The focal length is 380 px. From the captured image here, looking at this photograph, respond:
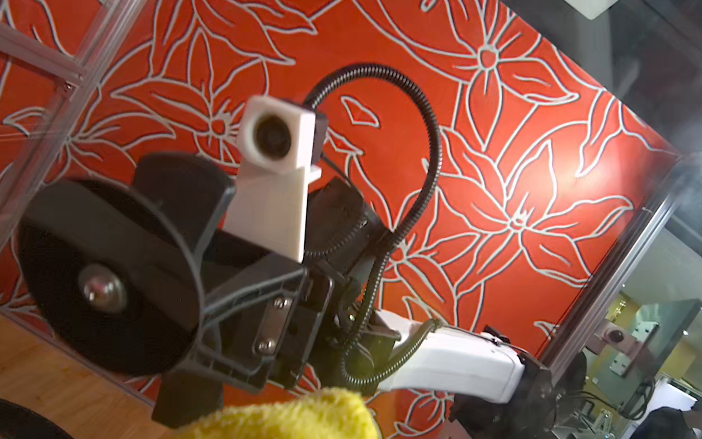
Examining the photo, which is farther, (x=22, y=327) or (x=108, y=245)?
(x=22, y=327)

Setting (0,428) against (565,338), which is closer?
(0,428)

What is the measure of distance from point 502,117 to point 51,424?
2.634 ft

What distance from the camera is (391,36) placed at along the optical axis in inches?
28.35

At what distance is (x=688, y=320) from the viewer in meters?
0.55

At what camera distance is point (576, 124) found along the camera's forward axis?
2.359 ft

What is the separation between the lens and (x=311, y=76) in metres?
0.72

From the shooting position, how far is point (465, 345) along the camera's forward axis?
35.9cm

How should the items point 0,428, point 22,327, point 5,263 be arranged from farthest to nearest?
point 5,263, point 22,327, point 0,428

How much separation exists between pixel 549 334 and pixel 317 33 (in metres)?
0.71

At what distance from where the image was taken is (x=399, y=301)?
2.410ft

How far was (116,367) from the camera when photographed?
11.6 cm

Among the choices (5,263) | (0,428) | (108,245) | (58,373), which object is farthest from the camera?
(5,263)

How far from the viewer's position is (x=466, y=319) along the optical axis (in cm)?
73.4

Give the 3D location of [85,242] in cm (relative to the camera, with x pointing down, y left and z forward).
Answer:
(0.7, 7.4, 10.8)

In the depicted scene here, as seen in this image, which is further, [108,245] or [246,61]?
[246,61]

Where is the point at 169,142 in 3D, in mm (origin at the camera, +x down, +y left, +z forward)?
(-132, 339, 733)

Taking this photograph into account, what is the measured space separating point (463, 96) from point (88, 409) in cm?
80.6

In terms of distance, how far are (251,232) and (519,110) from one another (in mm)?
657

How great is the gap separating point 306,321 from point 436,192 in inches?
21.82

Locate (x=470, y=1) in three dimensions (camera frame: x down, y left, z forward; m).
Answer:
(-0.372, -0.221, 0.716)

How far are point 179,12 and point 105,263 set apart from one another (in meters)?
0.75

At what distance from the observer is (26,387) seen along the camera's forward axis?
555 millimetres
